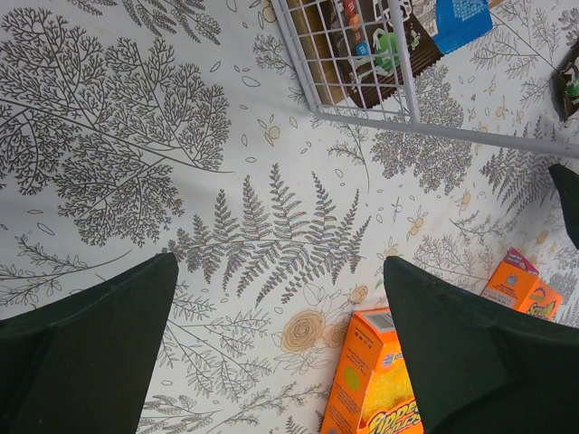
* **farther one between the spot at pixel (166, 125) and the spot at pixel (509, 419):** The spot at pixel (166, 125).
* **farther one between the spot at pixel (495, 114) and the spot at pixel (236, 51):** The spot at pixel (495, 114).
* **farther one between the spot at pixel (318, 129) and the spot at pixel (346, 415):** The spot at pixel (346, 415).
* **the spot at pixel (151, 249) camera distance:** 20.0 centimeters.
